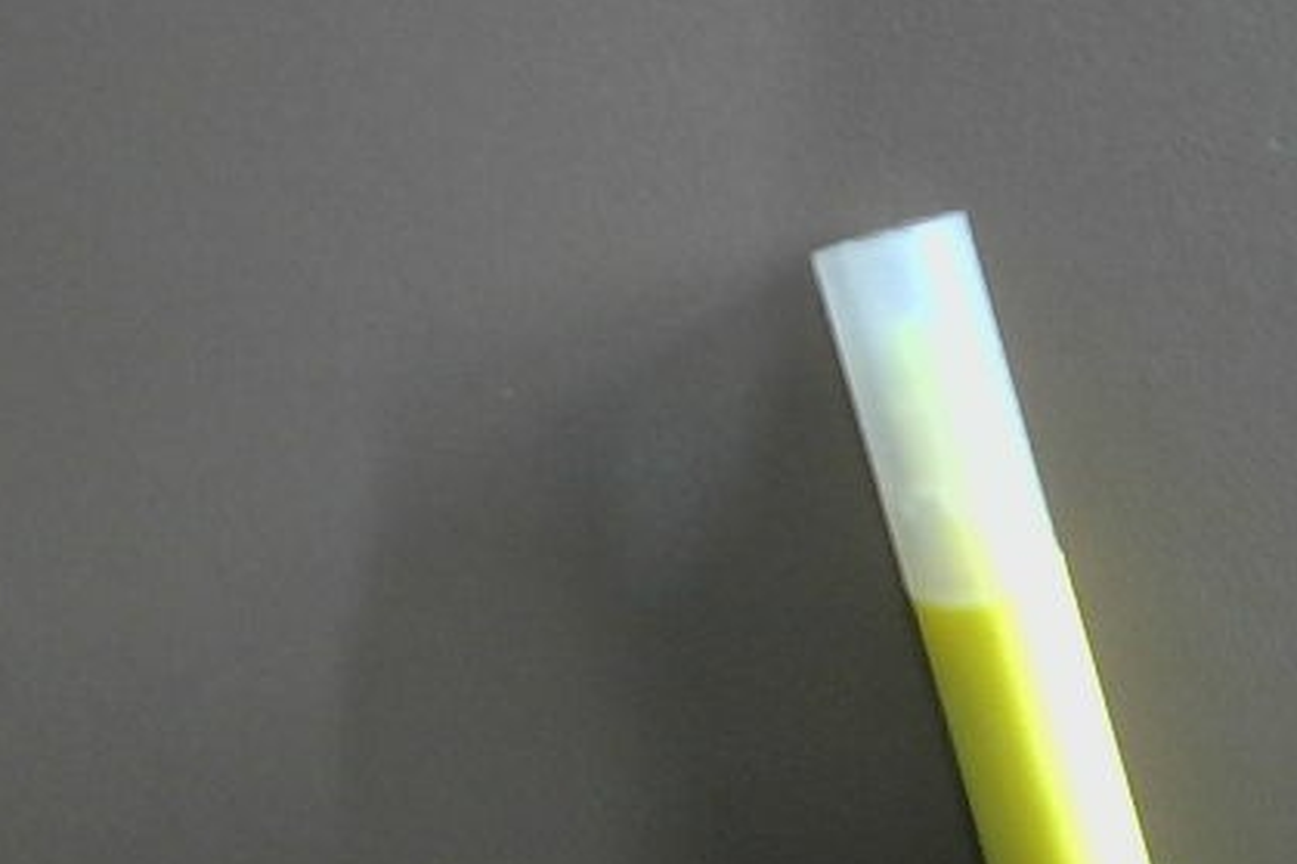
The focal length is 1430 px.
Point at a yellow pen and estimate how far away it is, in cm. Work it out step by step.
Position in the image: (992, 602)
Edges: (927, 647), (1078, 603)
Span in the image = √((1078 − 927)² + (647 − 603)²) = 157 px
Actual span ≈ 1.5 cm
Distance from the camera = focal length × actual span ÷ span in the image = 1430 × 1.5 ÷ 157 = 13.7 cm
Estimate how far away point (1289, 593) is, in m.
0.15
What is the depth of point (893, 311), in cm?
13.5
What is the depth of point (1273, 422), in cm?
14.6
